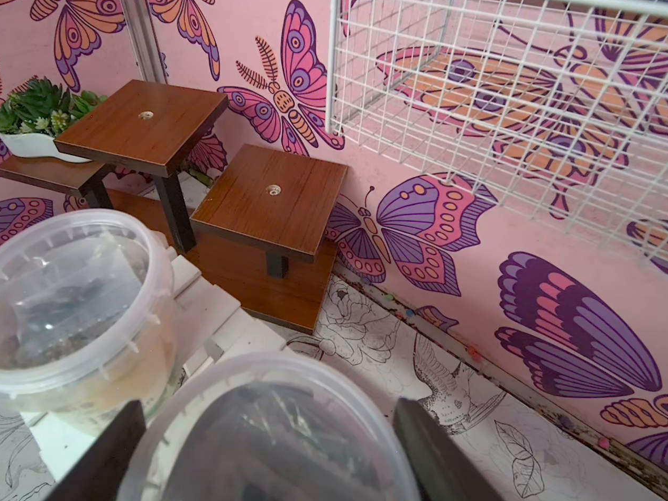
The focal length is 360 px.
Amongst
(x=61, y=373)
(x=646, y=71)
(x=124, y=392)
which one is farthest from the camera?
(x=646, y=71)

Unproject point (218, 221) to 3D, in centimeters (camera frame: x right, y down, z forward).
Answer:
(-13.2, -3.0, 38.4)

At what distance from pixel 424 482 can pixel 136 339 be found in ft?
0.284

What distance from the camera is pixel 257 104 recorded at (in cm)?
51.5

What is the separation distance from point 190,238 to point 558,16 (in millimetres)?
490

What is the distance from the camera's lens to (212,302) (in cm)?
18.6

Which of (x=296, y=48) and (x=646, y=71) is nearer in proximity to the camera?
(x=646, y=71)

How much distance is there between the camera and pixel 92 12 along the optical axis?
0.487 m

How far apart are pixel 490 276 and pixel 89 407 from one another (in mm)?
421

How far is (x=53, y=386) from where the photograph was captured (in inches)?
3.72

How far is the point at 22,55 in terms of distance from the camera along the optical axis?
1.431ft

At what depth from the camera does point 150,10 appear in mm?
532

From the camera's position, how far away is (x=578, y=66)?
296mm

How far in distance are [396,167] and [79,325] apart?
38.5cm

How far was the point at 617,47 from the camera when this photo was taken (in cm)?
27.7

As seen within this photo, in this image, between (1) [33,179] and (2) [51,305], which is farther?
(1) [33,179]

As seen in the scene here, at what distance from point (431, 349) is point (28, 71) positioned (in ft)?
2.245

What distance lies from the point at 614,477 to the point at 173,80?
2.564ft

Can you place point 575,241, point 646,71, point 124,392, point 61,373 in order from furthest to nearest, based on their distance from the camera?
point 575,241
point 646,71
point 124,392
point 61,373

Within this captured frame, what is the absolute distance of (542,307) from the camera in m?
0.430

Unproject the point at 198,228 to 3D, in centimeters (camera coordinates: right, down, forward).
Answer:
(-15.7, -2.4, 38.8)

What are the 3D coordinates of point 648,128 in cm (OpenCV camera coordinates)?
(22.4, -8.5, 29.6)

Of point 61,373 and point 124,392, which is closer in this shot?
point 61,373
